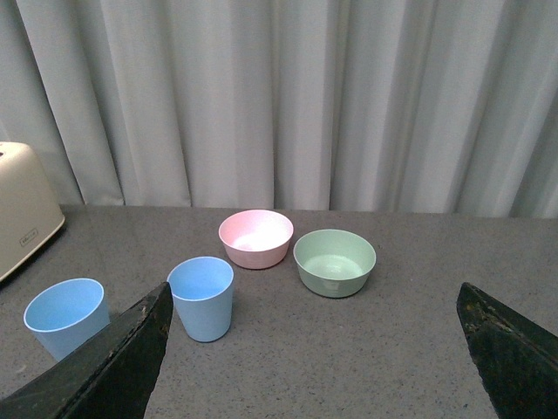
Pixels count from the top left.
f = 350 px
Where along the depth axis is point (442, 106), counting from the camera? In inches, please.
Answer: I'd estimate 24.3 in.
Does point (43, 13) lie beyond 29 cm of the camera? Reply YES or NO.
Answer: YES
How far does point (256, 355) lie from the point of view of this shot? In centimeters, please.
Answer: Estimated at 40.8 cm.
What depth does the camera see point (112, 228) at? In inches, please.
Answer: The camera is 25.6 in from point (112, 228).
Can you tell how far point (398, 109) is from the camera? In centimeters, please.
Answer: It's 61.9 cm away.
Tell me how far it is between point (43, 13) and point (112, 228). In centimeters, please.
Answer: The distance is about 35.7 cm.
